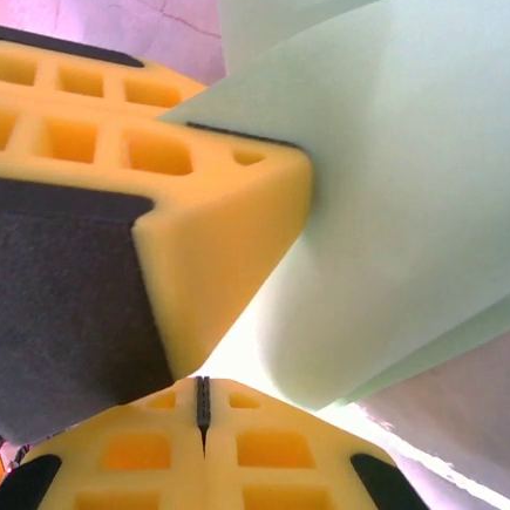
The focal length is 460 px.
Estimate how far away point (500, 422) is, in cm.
6.9
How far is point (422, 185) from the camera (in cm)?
6.9
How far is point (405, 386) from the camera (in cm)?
8.2
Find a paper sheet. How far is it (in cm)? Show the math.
Pixel: (428, 100)
Endpoints: (361, 7), (491, 336)
Span in the image = √((491 − 361)² + (336 − 7)²) = 354 px
True span ≈ 5.1 cm
Distance = focal length × true span / span in the image = 460 × 5.1 / 354 = 6.6 cm
